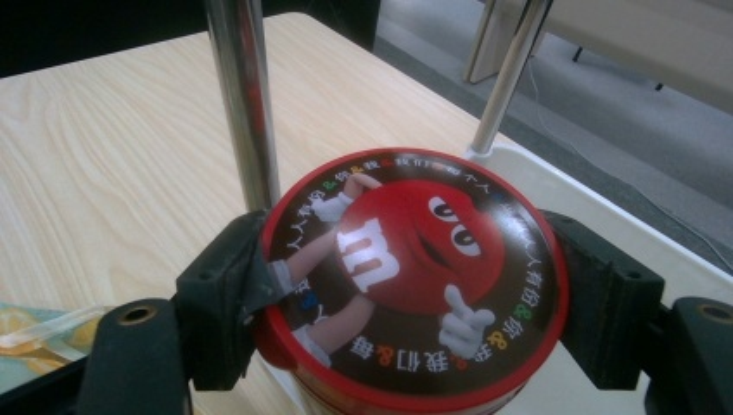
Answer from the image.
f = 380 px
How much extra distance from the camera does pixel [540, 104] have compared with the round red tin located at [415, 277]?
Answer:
1.556m
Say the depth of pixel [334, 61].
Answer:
0.462m
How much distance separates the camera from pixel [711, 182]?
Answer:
1.399m
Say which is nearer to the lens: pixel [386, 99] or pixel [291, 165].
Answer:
pixel [291, 165]
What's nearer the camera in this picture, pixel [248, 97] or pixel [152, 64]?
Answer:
pixel [248, 97]
